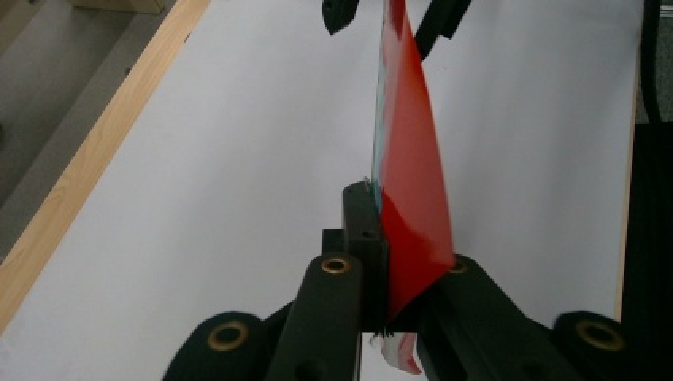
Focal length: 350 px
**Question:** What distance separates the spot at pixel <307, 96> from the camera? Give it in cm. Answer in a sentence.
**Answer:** The camera is separated from the spot at pixel <307, 96> by 36.9 cm.

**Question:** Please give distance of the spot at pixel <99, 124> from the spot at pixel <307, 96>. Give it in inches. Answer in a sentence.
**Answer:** The segment joining the spot at pixel <99, 124> and the spot at pixel <307, 96> has a length of 11.7 in.

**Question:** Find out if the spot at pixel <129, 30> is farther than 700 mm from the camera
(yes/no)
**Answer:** yes

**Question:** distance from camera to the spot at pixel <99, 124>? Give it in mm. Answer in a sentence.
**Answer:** The spot at pixel <99, 124> is at a depth of 454 mm.

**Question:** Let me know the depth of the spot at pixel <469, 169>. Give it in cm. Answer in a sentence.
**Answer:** The estimated depth of the spot at pixel <469, 169> from the camera is 29.7 cm.

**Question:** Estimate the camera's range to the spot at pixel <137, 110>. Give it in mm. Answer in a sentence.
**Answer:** Looking through the camera, the spot at pixel <137, 110> is about 446 mm away.

